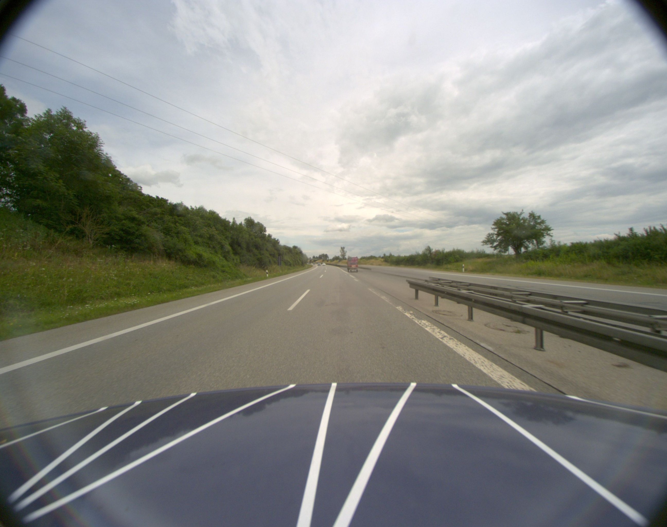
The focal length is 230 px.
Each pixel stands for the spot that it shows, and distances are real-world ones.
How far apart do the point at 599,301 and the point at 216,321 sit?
46.8 ft

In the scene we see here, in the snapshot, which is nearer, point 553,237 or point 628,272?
point 628,272

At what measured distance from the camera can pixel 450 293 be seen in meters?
12.5

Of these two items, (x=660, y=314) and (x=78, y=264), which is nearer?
(x=660, y=314)

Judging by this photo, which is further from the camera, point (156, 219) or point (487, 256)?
point (487, 256)

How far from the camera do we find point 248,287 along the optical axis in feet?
58.4

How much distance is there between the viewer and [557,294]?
11088 millimetres

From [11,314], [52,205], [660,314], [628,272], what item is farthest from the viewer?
[628,272]

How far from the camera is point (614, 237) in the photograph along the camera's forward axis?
2103 cm

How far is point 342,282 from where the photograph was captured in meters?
18.8

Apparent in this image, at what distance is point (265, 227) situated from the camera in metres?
52.5

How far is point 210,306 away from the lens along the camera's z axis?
9899 mm

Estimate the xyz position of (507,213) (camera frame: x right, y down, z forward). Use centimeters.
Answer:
(2242, -677, 3037)

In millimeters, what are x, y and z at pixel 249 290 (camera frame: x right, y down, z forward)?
(-5620, 1632, 15422)

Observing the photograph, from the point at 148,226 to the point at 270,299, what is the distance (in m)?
18.2

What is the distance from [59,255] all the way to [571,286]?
29074 mm

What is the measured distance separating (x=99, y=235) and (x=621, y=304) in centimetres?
2748

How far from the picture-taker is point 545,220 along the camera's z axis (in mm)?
29489

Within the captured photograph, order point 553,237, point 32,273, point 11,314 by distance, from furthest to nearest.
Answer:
point 553,237
point 32,273
point 11,314

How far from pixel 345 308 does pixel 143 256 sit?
62.4 feet

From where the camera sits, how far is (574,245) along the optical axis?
907 inches

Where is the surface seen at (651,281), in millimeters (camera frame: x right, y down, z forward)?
(19854, 989, 14662)

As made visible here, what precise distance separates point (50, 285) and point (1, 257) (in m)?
2.69
